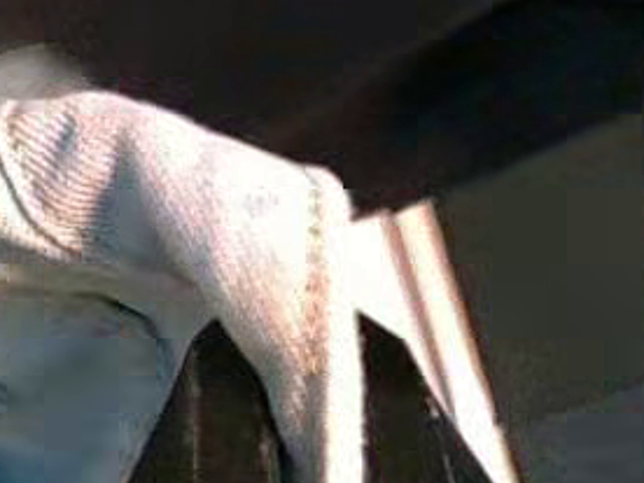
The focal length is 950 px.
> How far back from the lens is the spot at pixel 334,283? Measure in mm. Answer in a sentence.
The estimated depth of the spot at pixel 334,283 from the camera is 77 millimetres.
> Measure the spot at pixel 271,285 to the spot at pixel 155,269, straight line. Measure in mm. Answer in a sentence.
The actual distance between the spot at pixel 271,285 and the spot at pixel 155,269 is close to 19 millimetres.
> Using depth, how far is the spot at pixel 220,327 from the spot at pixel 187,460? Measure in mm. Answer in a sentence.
As the crow flies, the spot at pixel 220,327 to the spot at pixel 187,460 is 14 millimetres.
